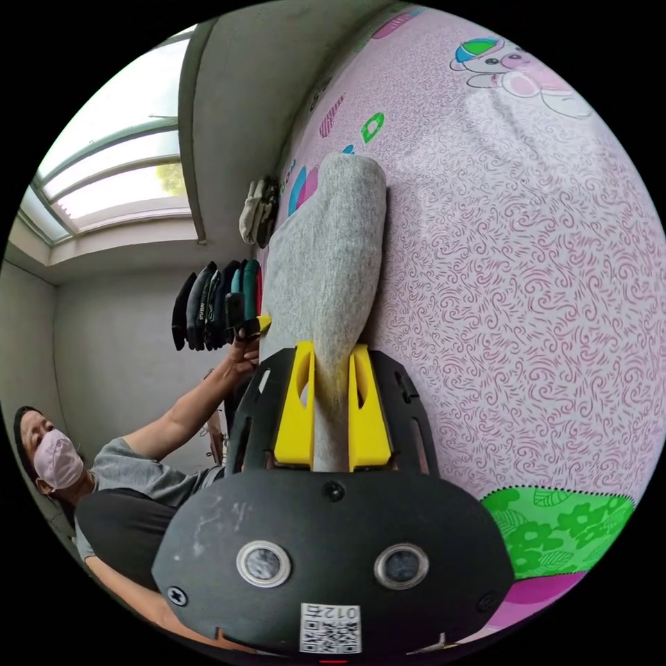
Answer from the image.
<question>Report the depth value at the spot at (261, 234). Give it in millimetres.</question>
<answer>About 726 mm.</answer>
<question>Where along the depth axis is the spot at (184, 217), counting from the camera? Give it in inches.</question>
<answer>About 46.9 in.</answer>
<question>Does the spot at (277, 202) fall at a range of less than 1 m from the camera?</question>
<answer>Yep.</answer>
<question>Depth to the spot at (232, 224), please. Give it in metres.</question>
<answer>About 1.172 m.</answer>
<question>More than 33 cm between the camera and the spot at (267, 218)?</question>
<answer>Yep.</answer>
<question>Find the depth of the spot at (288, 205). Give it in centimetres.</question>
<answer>About 49.1 cm.</answer>
